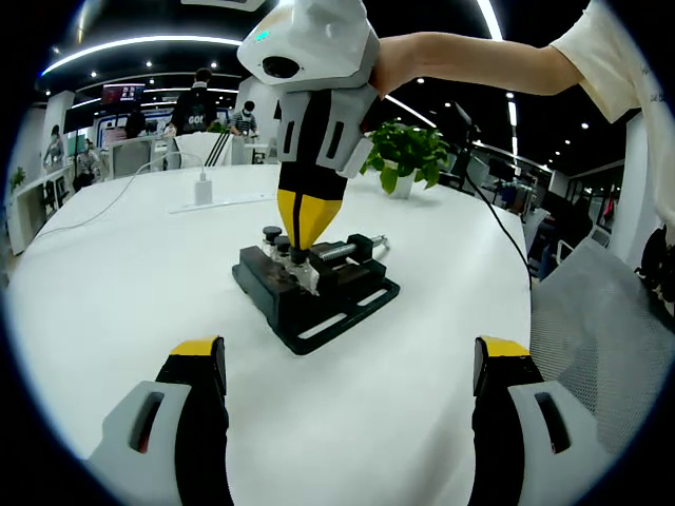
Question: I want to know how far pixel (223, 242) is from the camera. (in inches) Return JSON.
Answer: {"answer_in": 11}

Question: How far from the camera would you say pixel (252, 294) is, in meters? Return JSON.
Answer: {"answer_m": 0.19}

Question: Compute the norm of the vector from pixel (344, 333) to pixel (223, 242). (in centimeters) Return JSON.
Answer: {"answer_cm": 22}

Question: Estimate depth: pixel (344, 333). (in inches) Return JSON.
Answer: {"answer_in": 7}

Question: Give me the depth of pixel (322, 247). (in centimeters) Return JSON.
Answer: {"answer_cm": 27}

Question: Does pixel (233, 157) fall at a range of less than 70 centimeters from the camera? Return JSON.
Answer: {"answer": false}

